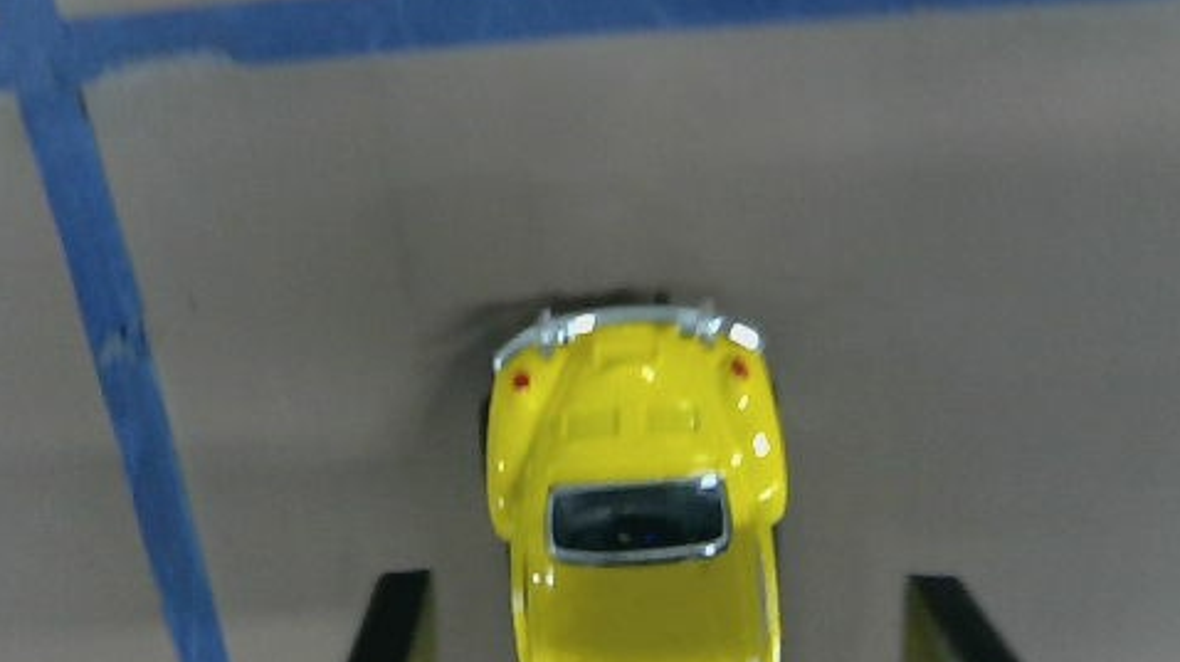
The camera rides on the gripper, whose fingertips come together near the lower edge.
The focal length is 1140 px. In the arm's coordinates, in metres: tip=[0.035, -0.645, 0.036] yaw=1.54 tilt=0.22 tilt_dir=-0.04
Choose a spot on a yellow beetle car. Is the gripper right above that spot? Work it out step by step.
Yellow beetle car: pixel (635, 470)
Where the gripper would land: (662, 626)
Error right in the picture ≈ -0.004 m
Error up in the picture ≈ 0.022 m
Picture right, in the arm's axes = (cos(yaw), sin(yaw)) = (cos(1.54), sin(1.54)) = (0.031, 1.000)
Picture up, in the arm's axes = (-sin(yaw), cos(yaw)) = (-1.000, 0.031)
Move = error right × picture right + error up × picture up = -0.004 × (0.031, 1.000) + 0.022 × (-1.000, 0.031) = (-0.022, -0.003) m
New position = tip + move = (0.035, -0.645) + (-0.022, -0.003) = (0.013, -0.648) m
Length of the move = √((-0.022)² + (-0.003)²) = 0.022 m
Lined up (within 0.02 m)? 0.022 ≥ 0.02, so no
